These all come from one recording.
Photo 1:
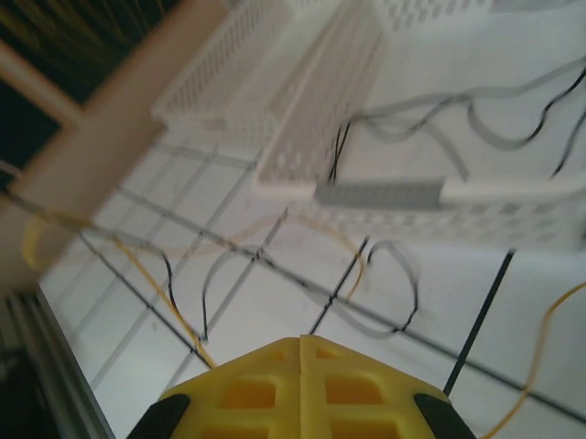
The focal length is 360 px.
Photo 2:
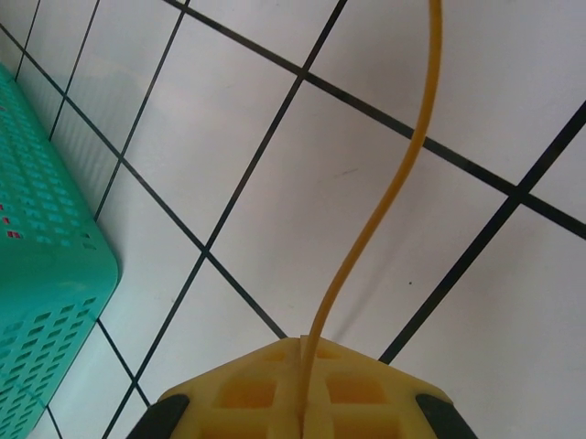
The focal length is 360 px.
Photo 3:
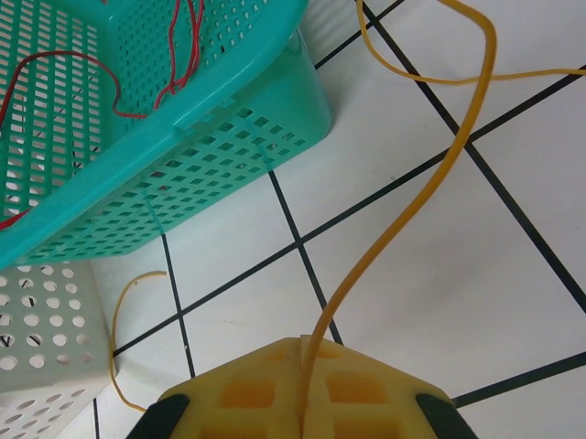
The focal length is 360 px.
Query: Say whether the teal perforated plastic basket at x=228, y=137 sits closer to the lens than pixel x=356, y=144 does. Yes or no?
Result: yes
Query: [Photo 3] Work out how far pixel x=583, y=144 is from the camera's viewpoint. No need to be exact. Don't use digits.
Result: one hundred forty-eight millimetres
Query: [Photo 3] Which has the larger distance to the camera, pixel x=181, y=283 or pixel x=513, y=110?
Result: pixel x=181, y=283
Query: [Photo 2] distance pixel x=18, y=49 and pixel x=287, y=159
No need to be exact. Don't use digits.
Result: three hundred thirty-five millimetres
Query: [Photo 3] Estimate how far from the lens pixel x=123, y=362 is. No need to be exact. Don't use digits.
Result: two hundred fifty-nine millimetres
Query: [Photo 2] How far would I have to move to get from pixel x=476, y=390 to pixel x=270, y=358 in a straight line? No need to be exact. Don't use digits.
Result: eighty-one millimetres
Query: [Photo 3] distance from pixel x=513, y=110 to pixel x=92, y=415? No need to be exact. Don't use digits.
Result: three hundred twenty-nine millimetres
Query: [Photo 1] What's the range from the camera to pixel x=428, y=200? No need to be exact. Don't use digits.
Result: one hundred eighty-seven millimetres
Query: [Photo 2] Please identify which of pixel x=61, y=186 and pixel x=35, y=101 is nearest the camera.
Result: pixel x=61, y=186
